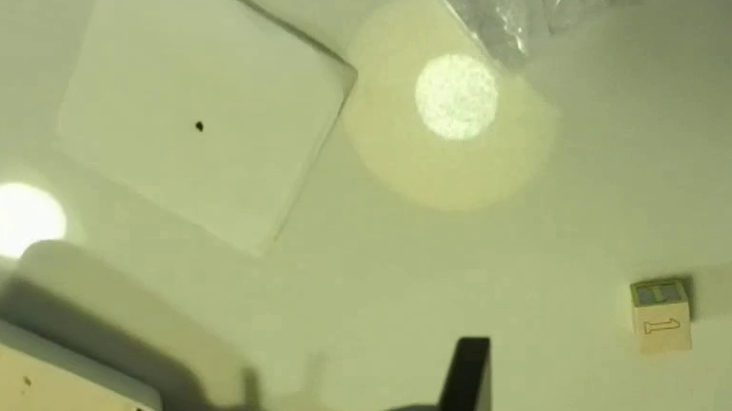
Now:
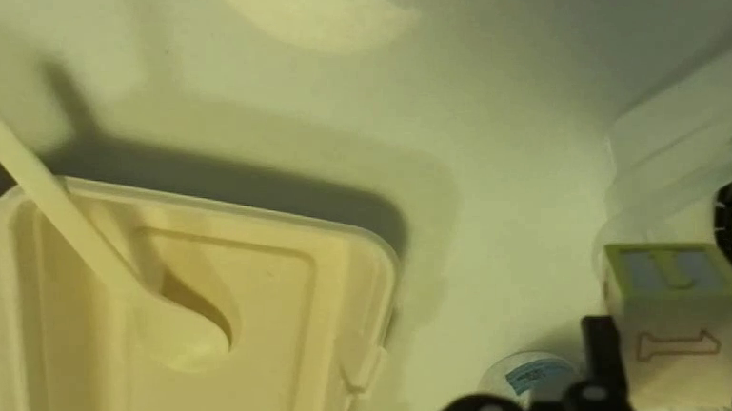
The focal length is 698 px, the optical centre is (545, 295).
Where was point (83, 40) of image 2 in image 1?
[273, 365]
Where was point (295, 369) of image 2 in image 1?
out of view
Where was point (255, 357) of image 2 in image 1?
out of view
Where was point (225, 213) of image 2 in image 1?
out of view
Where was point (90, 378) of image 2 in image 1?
out of view
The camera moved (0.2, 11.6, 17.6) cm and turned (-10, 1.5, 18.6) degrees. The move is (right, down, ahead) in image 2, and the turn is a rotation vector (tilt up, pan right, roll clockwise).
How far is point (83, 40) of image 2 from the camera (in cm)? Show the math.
In image 1: (273, 365)
Lens distortion: small
Corrected for the turn = (273, 365) rotated by (10, -1.5, -18.6) degrees = (273, 331)
Parallax in y = 331 - 40 = 291 px
Pixels from centre = 331 - 295 = 36 px
Depth = (focal length · move down - pixels from centre · move ahead) / parallax = (698 · 11.6 - 36 · 17.6) / 291 = (8096.8 - 633.6) / 291 = 7463.2 / 291 = 25.6 cm
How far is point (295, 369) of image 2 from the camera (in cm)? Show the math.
In image 1: out of view, so can't triangulate
Depth by eye ≈ 35.7 cm
